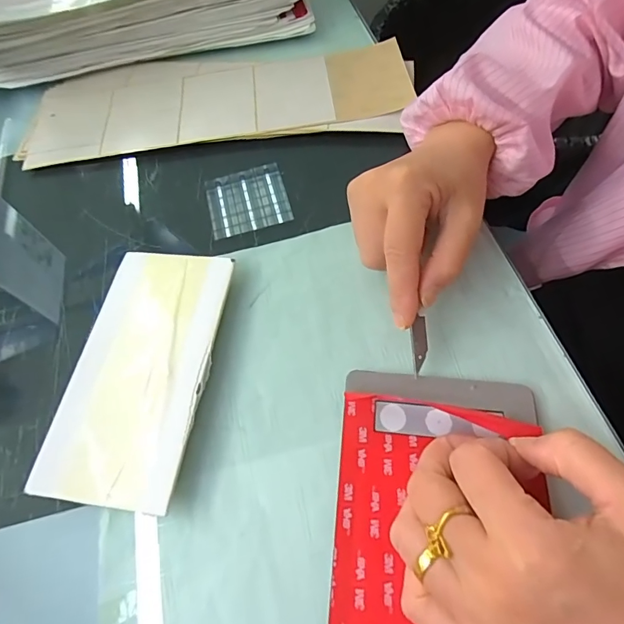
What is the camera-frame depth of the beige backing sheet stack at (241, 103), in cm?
37.7
